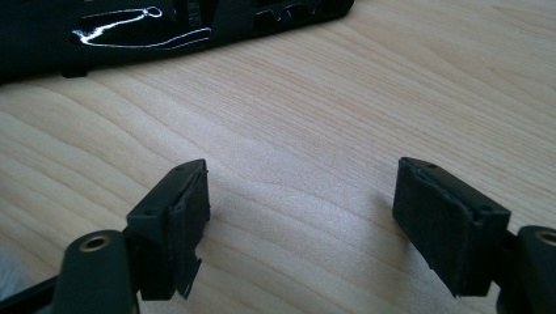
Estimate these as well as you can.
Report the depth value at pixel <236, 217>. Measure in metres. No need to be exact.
About 0.11 metres from the camera.
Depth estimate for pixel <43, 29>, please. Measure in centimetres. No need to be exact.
Maybe 14 centimetres.
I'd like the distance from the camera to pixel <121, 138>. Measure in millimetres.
Its depth is about 122 millimetres.
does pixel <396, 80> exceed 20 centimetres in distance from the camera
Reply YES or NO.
NO
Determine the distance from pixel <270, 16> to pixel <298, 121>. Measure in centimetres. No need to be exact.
roughly 6 centimetres
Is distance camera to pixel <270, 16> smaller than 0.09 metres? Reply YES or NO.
NO
